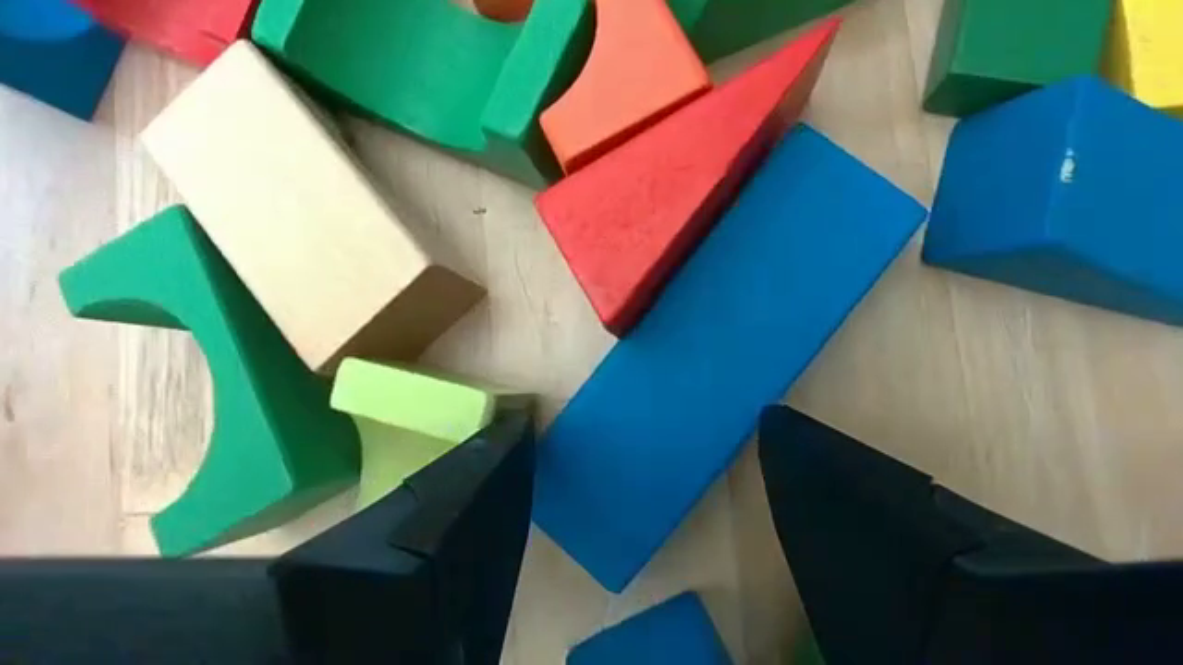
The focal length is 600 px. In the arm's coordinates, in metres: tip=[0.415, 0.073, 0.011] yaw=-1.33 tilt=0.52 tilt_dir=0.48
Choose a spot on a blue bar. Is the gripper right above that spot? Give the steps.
Blue bar: at (712, 370)
Spot straight below the gripper: (651, 443)
Error right in the picture: about 0.010 m
Error up in the picture: about 0.013 m
Picture right, in the arm's axes = (cos(yaw), sin(yaw)) = (cos(-1.33), sin(-1.33)) = (0.238, -0.971)
Picture up, in the arm's axes = (-sin(yaw), cos(yaw)) = (0.971, 0.238)
Move = error right * picture right + error up * picture up = 0.010 * (0.238, -0.971) + 0.013 * (0.971, 0.238) = (0.015, -0.007) m
Goal = tip + move = (0.415, 0.073) + (0.015, -0.007) = (0.430, 0.066) m
Length of the move = sqrt(0.015^2 + (-0.007)^2) = 0.017 m
Lined up (within 0.02 m)? 0.017 < 0.02, so yes
